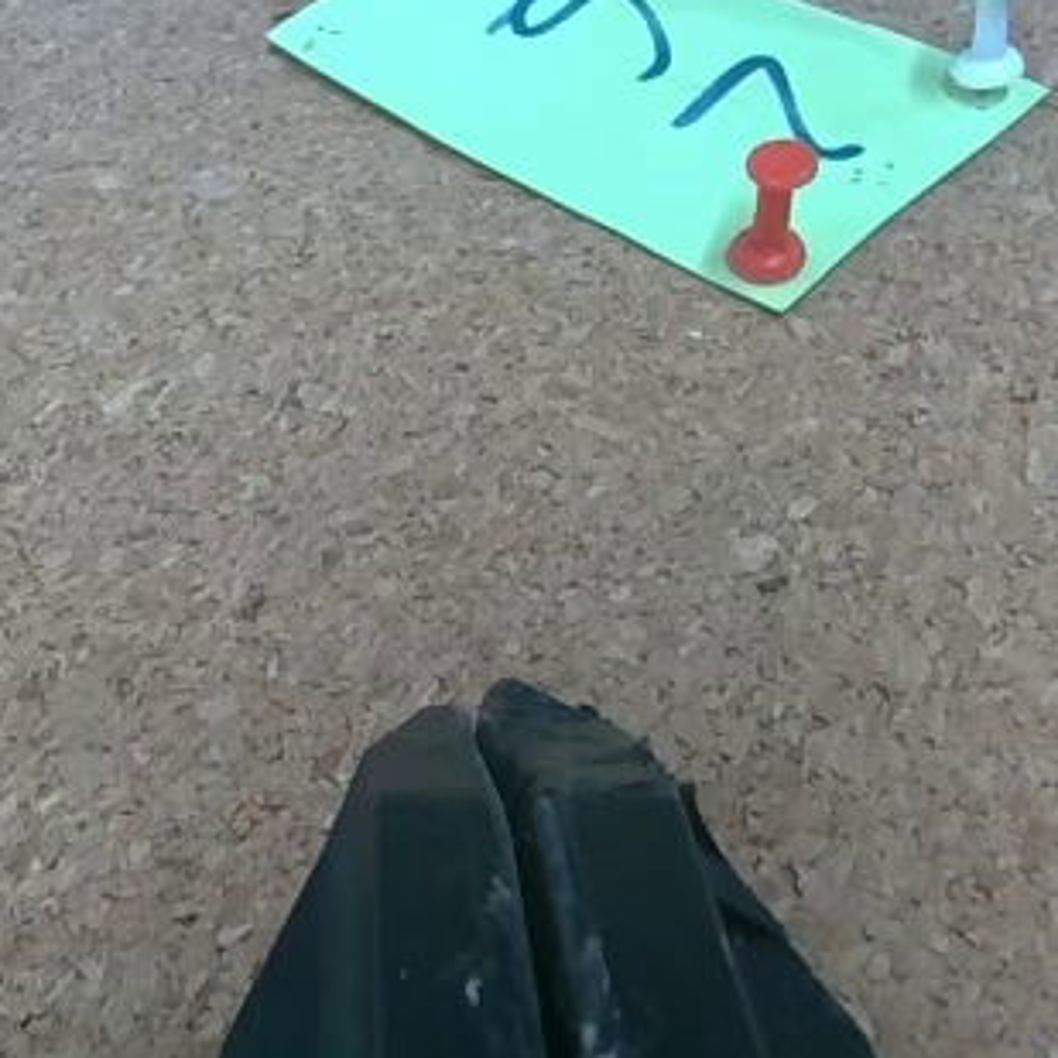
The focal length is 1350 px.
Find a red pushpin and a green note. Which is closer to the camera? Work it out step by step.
Red pushpin: pixel (765, 255), depth ≈ 13.8 cm
Green note: pixel (621, 77), depth ≈ 16.2 cm
Comparison: 13.8 < 16.2
Closer: red pushpin
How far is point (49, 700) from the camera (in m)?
0.11
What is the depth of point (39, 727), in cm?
11.1
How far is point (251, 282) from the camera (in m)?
0.14
